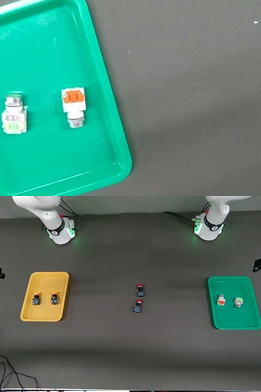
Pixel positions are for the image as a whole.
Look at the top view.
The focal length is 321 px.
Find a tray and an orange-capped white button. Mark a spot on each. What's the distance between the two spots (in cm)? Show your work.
Tray: pixel (50, 49), depth ≈ 52.1 cm
Orange-capped white button: pixel (73, 106), depth ≈ 52.5 cm
Offset across the image ≈ 10.0 cm
Depth offset = 52.5 - 52.1 = 0.4 cm
Straight-line distance = sqrt(offset across the image^2 + depth offset^2) = sqrt(10.0^2 + 0.4^2) = 10.0 cm
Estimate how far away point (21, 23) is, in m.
0.505
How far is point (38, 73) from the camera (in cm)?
53.3
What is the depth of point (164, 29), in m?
0.522
